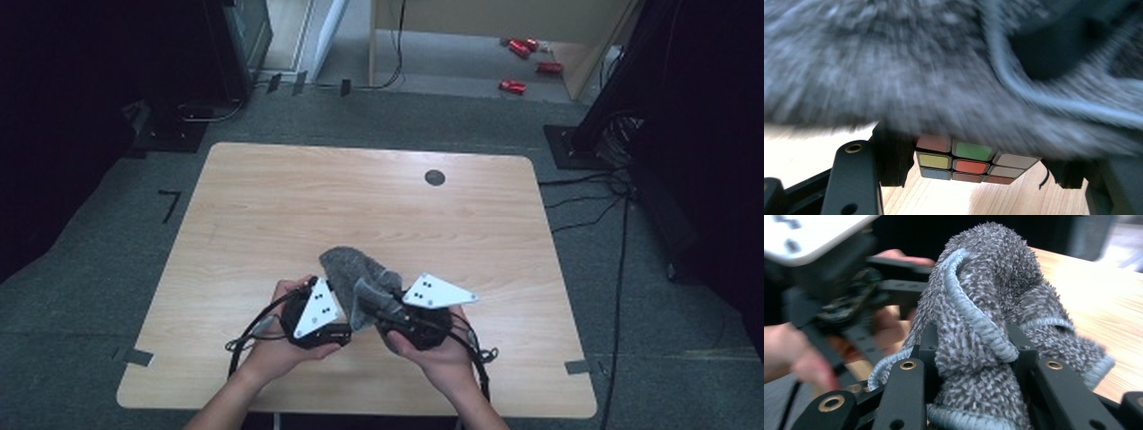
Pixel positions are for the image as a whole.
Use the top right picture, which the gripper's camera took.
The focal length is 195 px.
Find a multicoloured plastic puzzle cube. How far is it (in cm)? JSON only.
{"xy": [971, 161], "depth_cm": 9.9}
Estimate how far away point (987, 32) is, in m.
0.06
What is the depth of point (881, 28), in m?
0.06
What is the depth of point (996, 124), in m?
0.06
